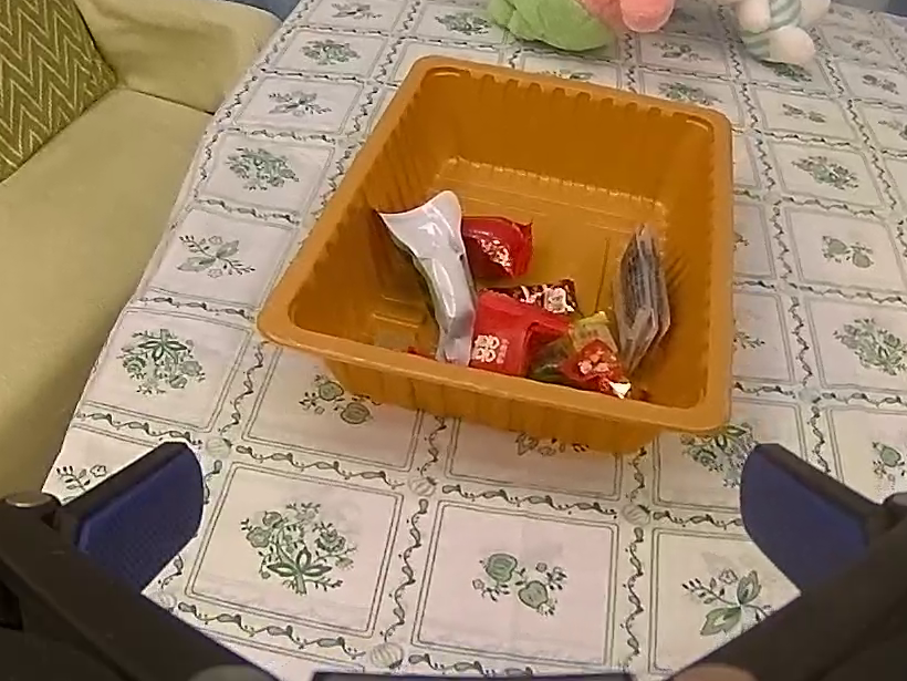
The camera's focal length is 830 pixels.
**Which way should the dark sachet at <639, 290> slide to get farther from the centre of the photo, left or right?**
right

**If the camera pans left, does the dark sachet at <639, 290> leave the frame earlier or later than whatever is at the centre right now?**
earlier

